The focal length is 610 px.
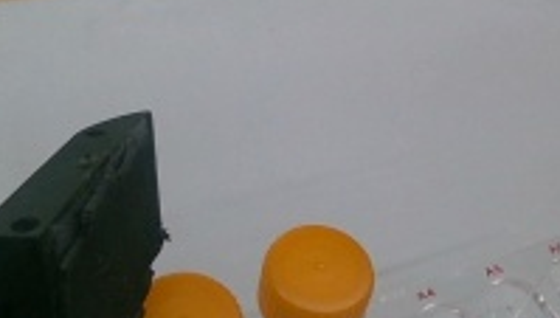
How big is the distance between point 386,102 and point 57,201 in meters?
0.285

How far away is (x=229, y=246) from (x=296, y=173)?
0.179 ft

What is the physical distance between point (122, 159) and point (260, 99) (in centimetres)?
25.1

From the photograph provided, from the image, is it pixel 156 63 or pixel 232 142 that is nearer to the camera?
pixel 232 142

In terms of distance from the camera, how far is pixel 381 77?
356 millimetres

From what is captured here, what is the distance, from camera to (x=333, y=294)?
0.357 ft

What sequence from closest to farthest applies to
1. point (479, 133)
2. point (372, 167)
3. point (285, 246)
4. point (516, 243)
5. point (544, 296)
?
point (285, 246) < point (544, 296) < point (516, 243) < point (372, 167) < point (479, 133)

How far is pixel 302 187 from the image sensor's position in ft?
0.952

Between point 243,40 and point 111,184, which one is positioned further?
point 243,40

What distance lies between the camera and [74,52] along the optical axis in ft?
1.125

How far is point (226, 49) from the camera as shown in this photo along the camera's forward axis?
35.9 cm

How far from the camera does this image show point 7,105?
1.011 feet

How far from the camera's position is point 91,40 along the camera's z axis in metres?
0.351

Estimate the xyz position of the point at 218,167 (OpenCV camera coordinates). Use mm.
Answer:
(-29, 4, 293)

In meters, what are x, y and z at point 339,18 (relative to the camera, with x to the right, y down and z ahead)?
(0.039, -0.092, 0.395)

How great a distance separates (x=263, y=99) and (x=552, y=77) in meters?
0.186

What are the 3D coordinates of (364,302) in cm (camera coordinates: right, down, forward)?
(1.5, 2.6, 11.0)

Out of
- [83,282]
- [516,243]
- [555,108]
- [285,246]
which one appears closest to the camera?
[83,282]

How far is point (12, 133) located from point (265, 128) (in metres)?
0.121

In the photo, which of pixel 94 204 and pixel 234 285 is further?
pixel 234 285

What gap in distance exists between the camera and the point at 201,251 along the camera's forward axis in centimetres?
26.0

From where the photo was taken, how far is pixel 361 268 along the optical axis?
0.370 feet
